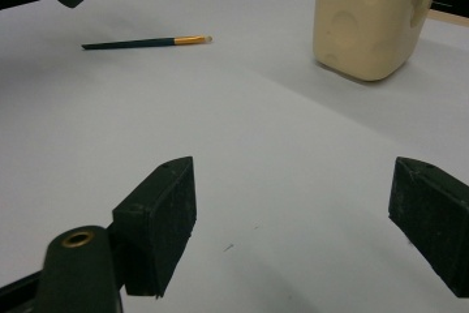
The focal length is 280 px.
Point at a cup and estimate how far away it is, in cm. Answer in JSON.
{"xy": [366, 34], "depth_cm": 22.7}
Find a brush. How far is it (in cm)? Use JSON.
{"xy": [145, 43], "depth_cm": 33.3}
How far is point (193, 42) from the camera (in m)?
0.33
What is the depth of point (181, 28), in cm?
36.9
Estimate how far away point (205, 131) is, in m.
0.23
